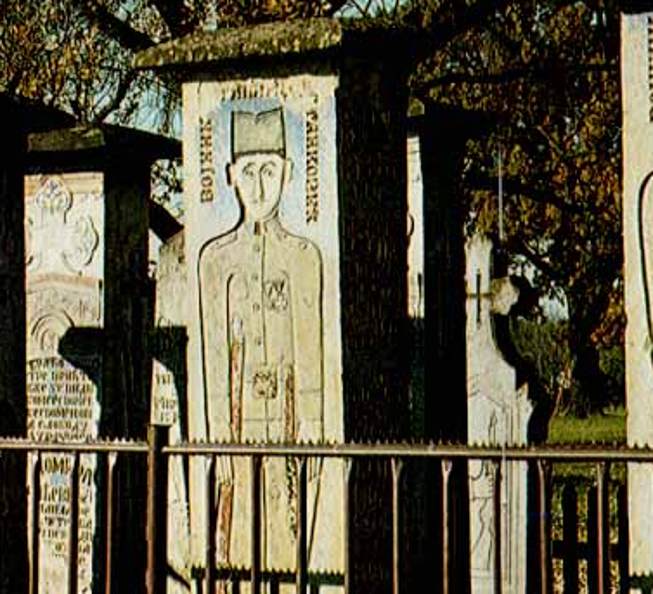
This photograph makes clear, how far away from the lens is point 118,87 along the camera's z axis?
15.1 meters

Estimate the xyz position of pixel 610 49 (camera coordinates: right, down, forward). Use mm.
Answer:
(2279, -1990, 14590)

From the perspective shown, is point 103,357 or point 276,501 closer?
point 276,501

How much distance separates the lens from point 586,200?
16759mm

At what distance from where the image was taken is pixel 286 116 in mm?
6172

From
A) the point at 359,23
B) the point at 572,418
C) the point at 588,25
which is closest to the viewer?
the point at 359,23

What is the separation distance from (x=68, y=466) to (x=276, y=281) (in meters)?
2.94

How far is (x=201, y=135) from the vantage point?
6.39m

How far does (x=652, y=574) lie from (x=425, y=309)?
3.25 m

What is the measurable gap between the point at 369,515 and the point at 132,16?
32.2 feet

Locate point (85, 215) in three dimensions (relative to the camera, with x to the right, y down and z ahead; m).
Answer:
(-1.15, -0.39, 8.59)

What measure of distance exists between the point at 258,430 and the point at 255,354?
26 centimetres

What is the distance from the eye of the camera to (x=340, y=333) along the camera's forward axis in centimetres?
606

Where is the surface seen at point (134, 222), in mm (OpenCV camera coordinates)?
(-928, -359, 8690)

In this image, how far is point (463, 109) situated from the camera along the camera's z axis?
849 centimetres

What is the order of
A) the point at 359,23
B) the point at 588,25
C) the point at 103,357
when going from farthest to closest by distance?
the point at 588,25, the point at 103,357, the point at 359,23

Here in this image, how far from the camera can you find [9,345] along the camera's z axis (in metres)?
7.33

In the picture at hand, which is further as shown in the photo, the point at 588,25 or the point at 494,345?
the point at 588,25

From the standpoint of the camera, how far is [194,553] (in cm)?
599

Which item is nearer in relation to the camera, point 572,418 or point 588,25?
point 588,25

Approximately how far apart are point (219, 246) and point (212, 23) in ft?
24.3

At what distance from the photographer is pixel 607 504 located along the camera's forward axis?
4.77 meters

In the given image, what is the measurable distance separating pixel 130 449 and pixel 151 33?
10.2 m
